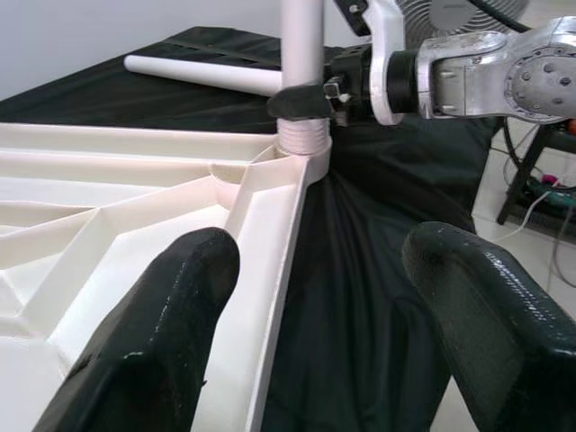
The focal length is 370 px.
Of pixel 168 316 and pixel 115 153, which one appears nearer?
pixel 168 316

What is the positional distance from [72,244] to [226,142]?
14.5 centimetres

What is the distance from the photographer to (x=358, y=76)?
0.257 m

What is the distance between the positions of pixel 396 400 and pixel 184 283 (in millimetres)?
178

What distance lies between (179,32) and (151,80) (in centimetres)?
24.5

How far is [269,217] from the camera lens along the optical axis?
0.915 feet

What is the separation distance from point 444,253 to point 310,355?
0.167 m

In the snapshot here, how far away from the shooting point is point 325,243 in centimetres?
28.7

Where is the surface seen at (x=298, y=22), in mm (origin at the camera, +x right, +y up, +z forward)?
(5, 134, 254)

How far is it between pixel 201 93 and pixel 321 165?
23.4 centimetres

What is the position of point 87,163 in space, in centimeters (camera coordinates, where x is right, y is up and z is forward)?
(-18.1, 4.6, 32.3)

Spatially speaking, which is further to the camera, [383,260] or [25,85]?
[25,85]

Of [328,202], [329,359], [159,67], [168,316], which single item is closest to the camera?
[168,316]

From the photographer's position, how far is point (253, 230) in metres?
0.270

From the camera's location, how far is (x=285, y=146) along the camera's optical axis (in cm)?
30.3

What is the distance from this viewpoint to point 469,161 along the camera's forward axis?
13.45 inches

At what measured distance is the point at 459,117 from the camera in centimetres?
25.4

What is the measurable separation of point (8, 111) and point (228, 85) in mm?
286

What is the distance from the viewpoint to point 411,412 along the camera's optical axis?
0.196 m

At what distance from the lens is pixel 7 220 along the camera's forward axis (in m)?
0.286

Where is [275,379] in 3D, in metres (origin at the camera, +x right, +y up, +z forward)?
(-0.009, -0.098, 0.218)

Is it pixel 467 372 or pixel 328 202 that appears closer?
pixel 467 372

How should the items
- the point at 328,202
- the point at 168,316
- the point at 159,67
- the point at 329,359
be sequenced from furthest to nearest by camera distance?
1. the point at 159,67
2. the point at 328,202
3. the point at 329,359
4. the point at 168,316
